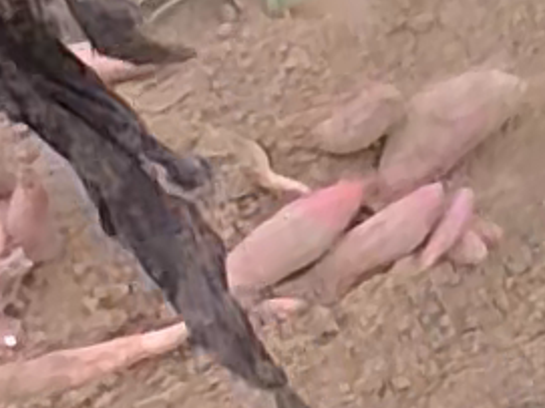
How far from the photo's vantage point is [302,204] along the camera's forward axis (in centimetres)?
127.5

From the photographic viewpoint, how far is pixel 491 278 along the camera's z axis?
1.307 metres

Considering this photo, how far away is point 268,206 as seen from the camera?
1356 mm

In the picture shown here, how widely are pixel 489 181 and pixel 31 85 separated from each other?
95.7 centimetres

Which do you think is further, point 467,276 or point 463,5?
point 463,5

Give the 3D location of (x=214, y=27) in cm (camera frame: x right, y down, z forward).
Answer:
(-7.6, -24.2, 157.1)

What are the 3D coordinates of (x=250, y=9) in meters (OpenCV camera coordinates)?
(-0.028, -0.275, 1.612)

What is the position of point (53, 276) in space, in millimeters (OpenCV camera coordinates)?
(-235, 80, 1276)

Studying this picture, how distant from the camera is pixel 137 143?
64.1 cm

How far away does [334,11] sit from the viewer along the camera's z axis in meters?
1.635

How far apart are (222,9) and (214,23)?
2.7 cm

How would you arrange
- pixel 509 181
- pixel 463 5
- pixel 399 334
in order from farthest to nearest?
1. pixel 463 5
2. pixel 509 181
3. pixel 399 334

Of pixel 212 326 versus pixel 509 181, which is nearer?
pixel 212 326

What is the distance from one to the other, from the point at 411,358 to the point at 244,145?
0.342m

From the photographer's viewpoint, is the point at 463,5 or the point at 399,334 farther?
the point at 463,5

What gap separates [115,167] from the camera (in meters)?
0.638

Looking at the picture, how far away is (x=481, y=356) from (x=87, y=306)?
1.437 feet

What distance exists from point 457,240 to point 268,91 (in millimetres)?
341

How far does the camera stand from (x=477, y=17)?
1.558m

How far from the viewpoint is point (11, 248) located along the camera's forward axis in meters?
1.235

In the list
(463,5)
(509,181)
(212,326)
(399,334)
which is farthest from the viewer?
(463,5)

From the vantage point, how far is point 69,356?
47.99 inches

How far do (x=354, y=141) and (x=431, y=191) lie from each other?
128 mm
